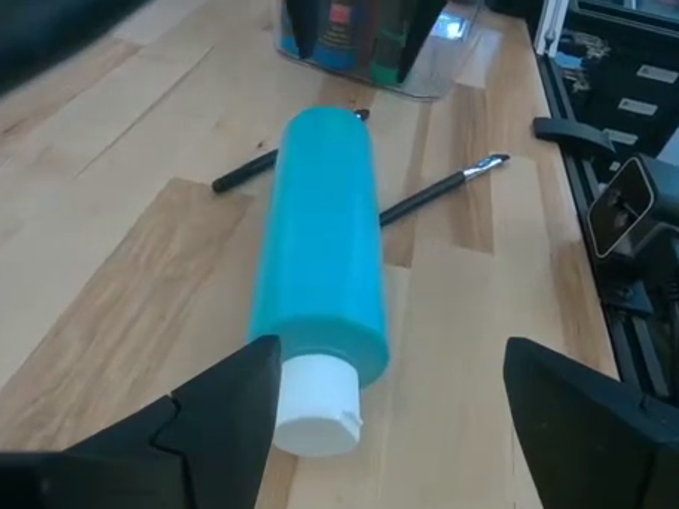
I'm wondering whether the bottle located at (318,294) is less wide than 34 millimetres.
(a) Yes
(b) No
b
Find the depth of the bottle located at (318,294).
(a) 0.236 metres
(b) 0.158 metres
b
